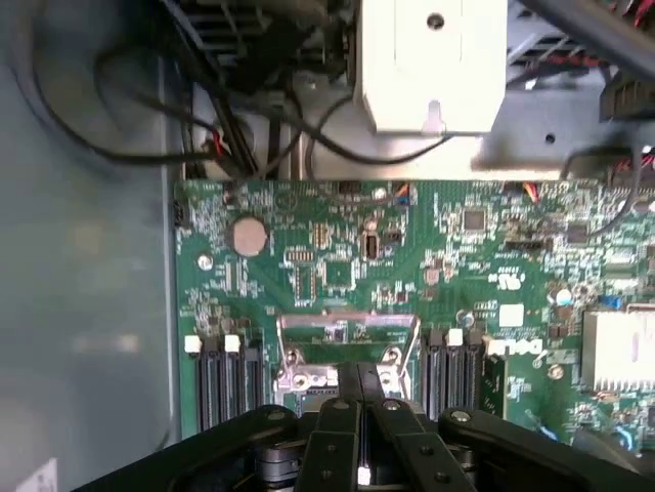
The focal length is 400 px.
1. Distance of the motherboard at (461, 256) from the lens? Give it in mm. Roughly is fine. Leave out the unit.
221
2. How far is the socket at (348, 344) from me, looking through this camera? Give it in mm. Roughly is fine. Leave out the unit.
224
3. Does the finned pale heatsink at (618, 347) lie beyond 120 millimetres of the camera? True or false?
true
